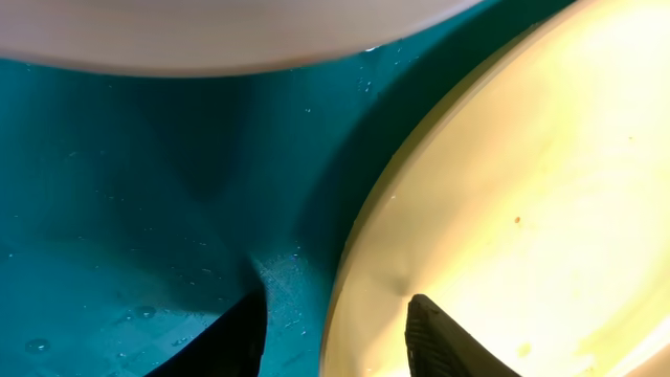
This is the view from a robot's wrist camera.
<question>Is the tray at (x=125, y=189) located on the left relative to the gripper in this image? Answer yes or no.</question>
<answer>yes</answer>
